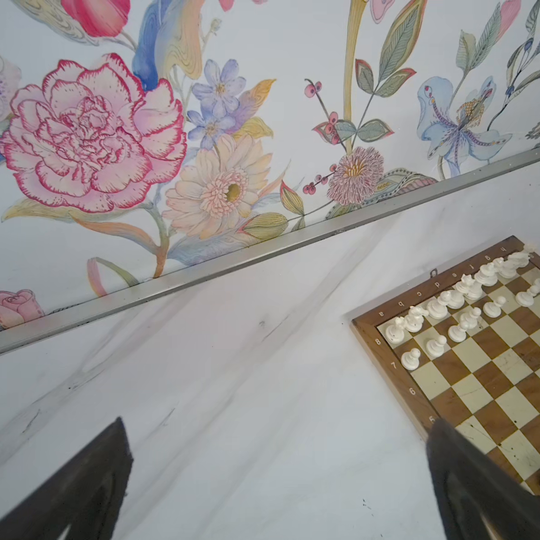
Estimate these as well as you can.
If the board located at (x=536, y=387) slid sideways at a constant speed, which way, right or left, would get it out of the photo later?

left

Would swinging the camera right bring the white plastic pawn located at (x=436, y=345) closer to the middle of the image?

yes

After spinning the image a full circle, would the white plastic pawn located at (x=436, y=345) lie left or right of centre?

right

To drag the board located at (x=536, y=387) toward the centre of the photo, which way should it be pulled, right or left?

left

